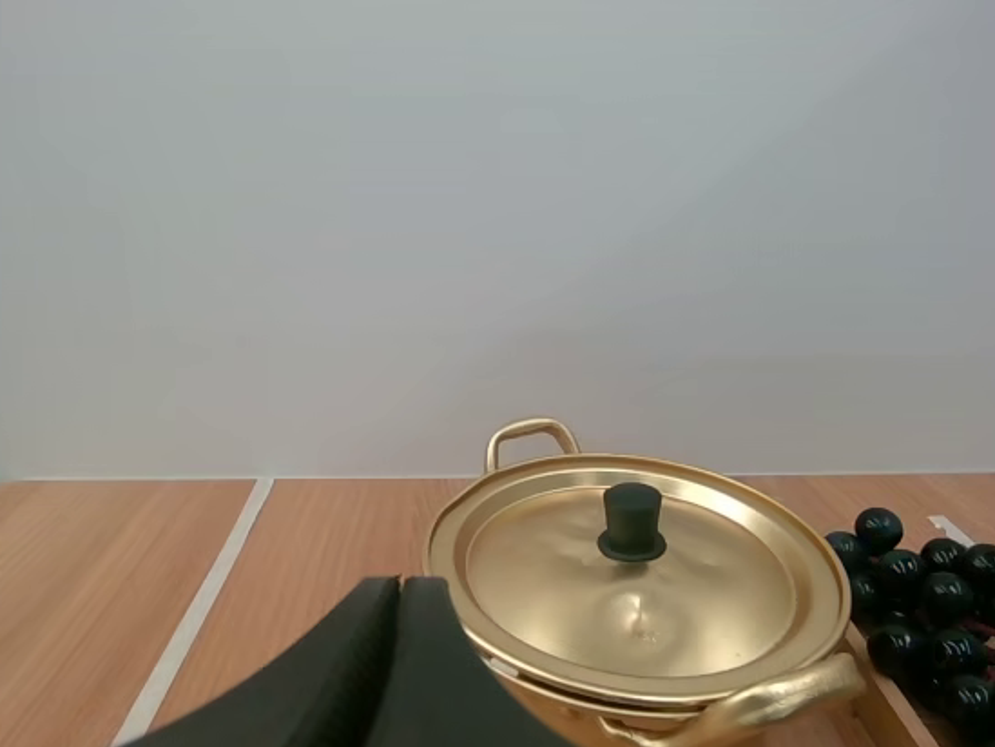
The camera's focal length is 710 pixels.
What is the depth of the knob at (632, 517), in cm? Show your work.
True size ≈ 3.1 cm
Edge pixels: (632, 483), (632, 561)
Size in pixels = 561 - 483 = 78 px
Depth = focal length × true size / size in pixels = 710 × 3.1 / 78 = 28.2 cm
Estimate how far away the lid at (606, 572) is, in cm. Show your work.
True size ≈ 16.4 cm
Edge pixels: (438, 517), (833, 647)
Size in pixels = √((833 - 438)² + (647 - 517)²) = 416 px
Depth = focal length × true size / size in pixels = 710 × 16.4 / 416 = 28.0 cm
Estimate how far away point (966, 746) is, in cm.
26.5
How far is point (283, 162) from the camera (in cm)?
41.5
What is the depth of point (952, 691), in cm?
26.6
